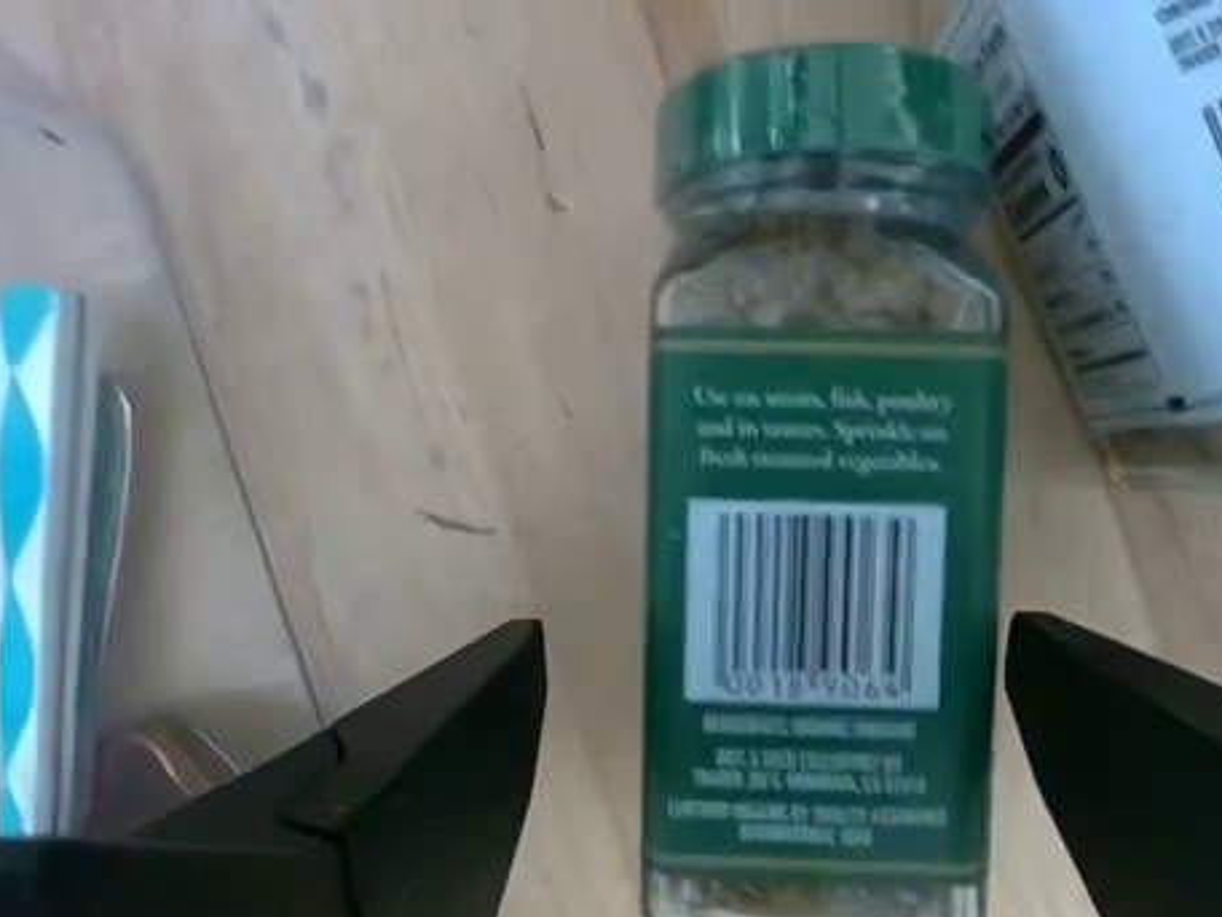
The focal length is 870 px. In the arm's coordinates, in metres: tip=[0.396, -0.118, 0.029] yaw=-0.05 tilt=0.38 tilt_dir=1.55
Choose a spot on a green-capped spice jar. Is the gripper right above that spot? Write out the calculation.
Green-capped spice jar: at (821, 510)
Spot straight below the gripper: (767, 643)
Offset right in the image ≈ 0.005 m
Offset up in the image ≈ 0.016 m
Image right, in the arm's axes = (cos(yaw), sin(yaw)) = (cos(-0.05), sin(-0.05)) = (0.999, -0.050)
Image up, in the arm's axes = (-sin(yaw), cos(yaw)) = (0.050, 0.999)
Move = offset right * image right + offset up * image up = 0.005 * (0.999, -0.050) + 0.016 * (0.050, 0.999) = (0.006, 0.016) m
Goal = tip + move = (0.396, -0.118) + (0.006, 0.016) = (0.402, -0.102) m
Length of the move = sqrt(0.006^2 + 0.016^2) = 0.017 m
Lined up (within 0.02 m)? 0.017 < 0.02, so yes
